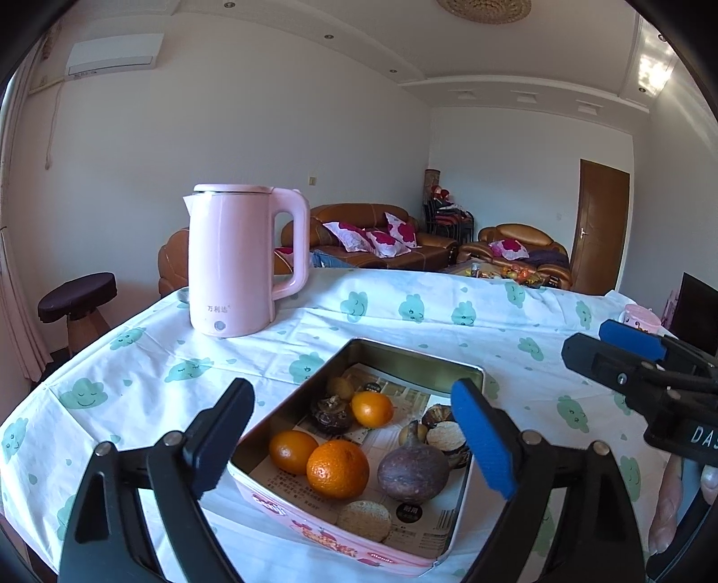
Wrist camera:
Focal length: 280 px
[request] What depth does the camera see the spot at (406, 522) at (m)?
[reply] 0.147 m
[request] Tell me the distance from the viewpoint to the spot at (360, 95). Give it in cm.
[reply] 268.9 cm
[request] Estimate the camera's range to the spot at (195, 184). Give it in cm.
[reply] 177.0 cm
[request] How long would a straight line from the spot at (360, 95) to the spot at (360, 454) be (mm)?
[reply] 3727 mm
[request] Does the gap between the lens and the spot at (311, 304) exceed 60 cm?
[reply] no
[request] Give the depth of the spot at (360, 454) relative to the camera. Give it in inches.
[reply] 6.7 in
